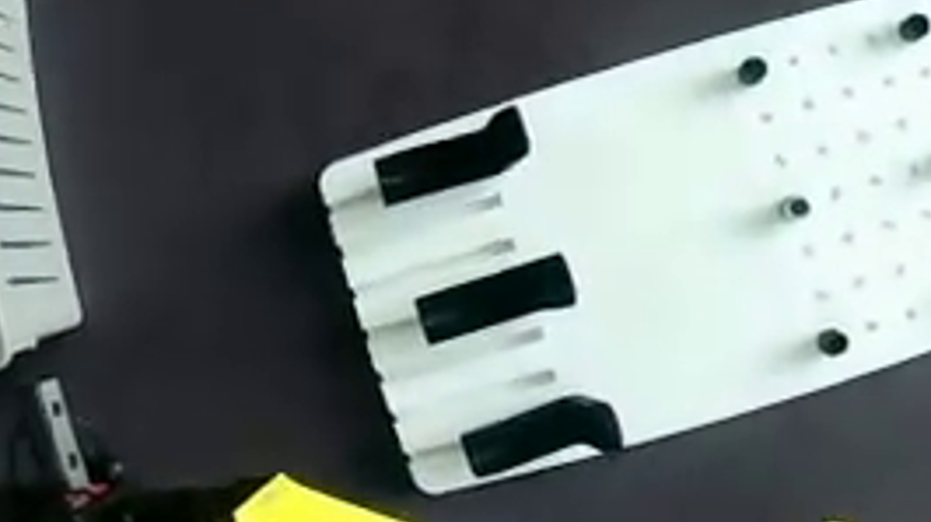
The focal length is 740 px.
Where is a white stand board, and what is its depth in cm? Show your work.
Location: (764, 201)
Endpoints: (624, 69), (729, 414)
Apparent size = √((729 − 624)² + (414 − 69)²) = 361 px
Real size ≈ 15.7 cm
Distance from the camera = focal length × real size / apparent size = 740 × 15.7 / 361 = 32.2 cm
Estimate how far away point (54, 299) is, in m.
0.334
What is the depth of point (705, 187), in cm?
31.1
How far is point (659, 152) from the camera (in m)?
0.311
